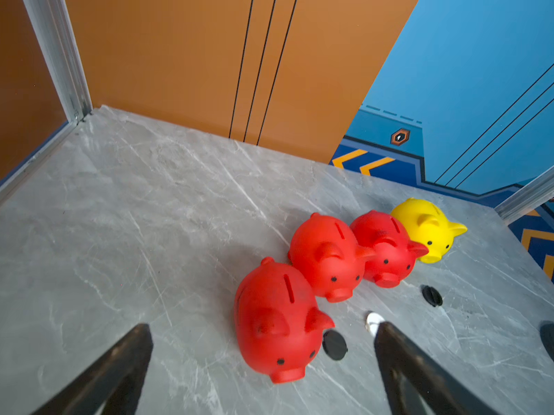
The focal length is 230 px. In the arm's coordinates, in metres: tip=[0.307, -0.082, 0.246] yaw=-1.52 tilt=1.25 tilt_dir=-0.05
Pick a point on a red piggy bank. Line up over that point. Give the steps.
Red piggy bank: at (280, 320)
Spot straight below the gripper: (205, 401)
Offset right in the image ≈ 0.053 m
Offset up in the image ≈ 0.051 m
Image right, in the arm's axes = (cos(yaw), sin(yaw)) = (cos(-1.52), sin(-1.52)) = (0.051, -0.999)
Image up, in the arm's axes = (-sin(yaw), cos(yaw)) = (0.999, 0.051)
Move = offset right × image right + offset up × image up = 0.053 × (0.051, -0.999) + 0.051 × (0.999, 0.051) = (0.054, -0.050) m
New position = tip + move = (0.307, -0.082) + (0.054, -0.050) = (0.361, -0.132) m
Distance to move = √(0.054² + (-0.050)²) = 0.074 m
Lined up before moving (within 0.02 m)? 0.074 ≥ 0.02, so no
